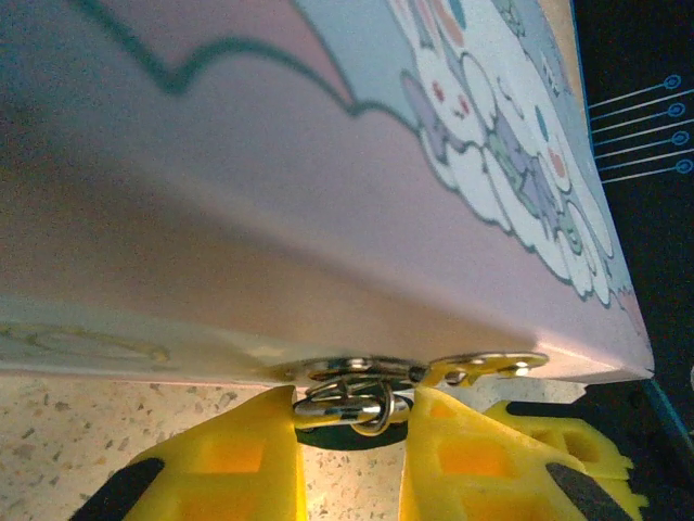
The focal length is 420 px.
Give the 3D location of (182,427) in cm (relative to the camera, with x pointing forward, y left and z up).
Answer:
(11.2, 4.4, -4.5)

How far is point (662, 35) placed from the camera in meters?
0.54

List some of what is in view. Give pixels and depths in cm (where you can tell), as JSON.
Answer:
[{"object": "padlock", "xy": [345, 410], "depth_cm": 8.0}, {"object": "metal hasp", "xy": [483, 364]}, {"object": "cartoon-printed box", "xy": [326, 195], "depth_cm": 3.8}]

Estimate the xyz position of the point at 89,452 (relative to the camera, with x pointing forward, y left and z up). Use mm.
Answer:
(96, 59, -44)

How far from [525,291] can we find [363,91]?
38mm

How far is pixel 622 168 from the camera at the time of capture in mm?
576

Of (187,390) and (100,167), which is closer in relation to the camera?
(100,167)

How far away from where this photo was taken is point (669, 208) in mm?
543

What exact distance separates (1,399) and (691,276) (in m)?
0.68

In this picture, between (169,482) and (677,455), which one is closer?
(169,482)

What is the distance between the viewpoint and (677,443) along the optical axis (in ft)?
0.47

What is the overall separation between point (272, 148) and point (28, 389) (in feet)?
0.29

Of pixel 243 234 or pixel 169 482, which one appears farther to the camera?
pixel 169 482

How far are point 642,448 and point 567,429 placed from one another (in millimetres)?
28

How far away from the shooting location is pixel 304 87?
4.1 centimetres

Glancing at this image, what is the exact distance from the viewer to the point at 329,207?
0.04 metres

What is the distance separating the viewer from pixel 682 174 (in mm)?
533

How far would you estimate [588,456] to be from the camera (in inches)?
5.45
